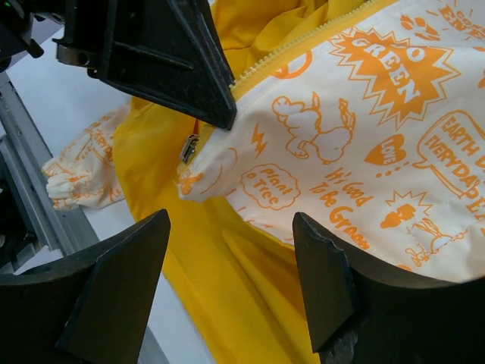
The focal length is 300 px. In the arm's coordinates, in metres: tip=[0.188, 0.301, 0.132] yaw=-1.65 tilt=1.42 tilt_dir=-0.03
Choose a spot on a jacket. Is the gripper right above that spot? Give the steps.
Jacket: pixel (363, 151)
Where the gripper would land: (269, 268)
Offset right in the picture ≈ 0.074 m
Offset up in the picture ≈ 0.046 m
Picture right, in the arm's axes = (cos(yaw), sin(yaw)) = (cos(-1.65), sin(-1.65)) = (-0.079, -0.997)
Picture up, in the arm's axes = (-sin(yaw), cos(yaw)) = (0.997, -0.079)
Move = offset right × picture right + offset up × picture up = 0.074 × (-0.079, -0.997) + 0.046 × (0.997, -0.079) = (0.040, -0.077) m
Target = tip + move = (0.188, 0.301) + (0.040, -0.077) = (0.228, 0.224) m
Length of the move = √(0.040² + (-0.077)²) = 0.087 m
Lined up (within 0.02 m)? 0.087 ≥ 0.02, so no
